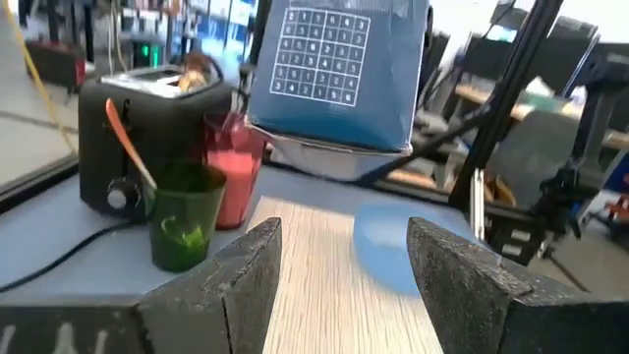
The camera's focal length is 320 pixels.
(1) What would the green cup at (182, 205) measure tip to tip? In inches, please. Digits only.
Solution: 5.0
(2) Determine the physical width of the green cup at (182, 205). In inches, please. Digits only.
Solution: 2.9
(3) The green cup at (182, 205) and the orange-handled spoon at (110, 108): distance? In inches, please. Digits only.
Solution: 4.4
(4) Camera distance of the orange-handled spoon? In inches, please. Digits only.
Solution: 11.6
